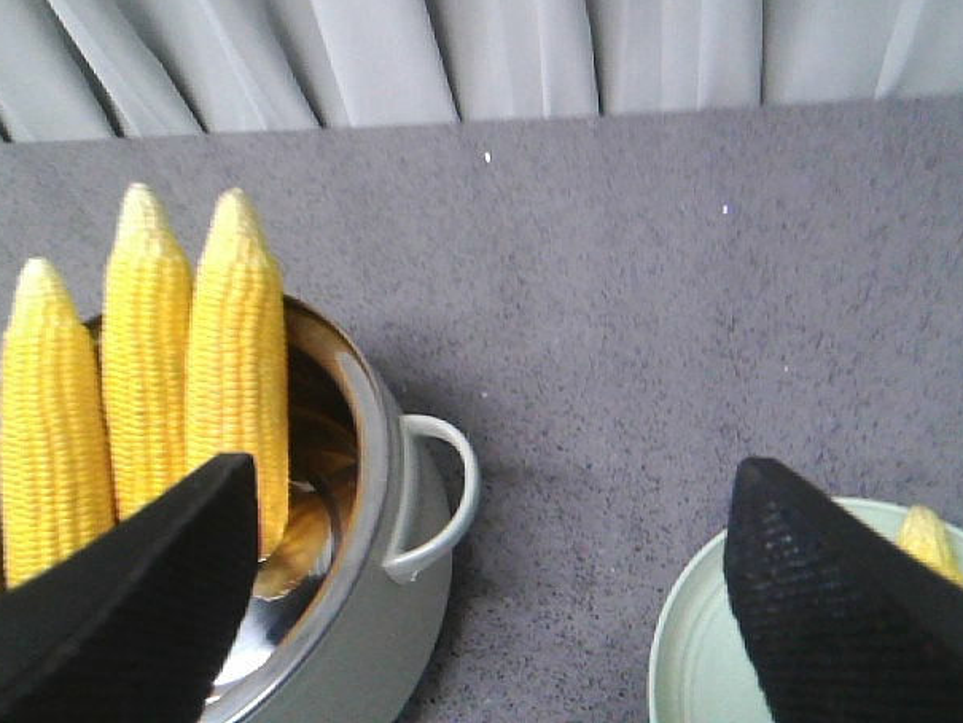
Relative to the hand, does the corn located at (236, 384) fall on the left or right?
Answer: left
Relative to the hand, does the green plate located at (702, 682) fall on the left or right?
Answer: right
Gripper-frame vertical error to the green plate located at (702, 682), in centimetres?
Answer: 22.9 down
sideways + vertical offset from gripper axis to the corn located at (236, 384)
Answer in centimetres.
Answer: 12.0 left / 9.2 down
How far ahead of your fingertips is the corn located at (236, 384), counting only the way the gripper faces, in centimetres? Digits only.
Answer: 23.5
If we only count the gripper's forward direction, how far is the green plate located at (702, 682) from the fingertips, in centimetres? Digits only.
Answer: 19.1
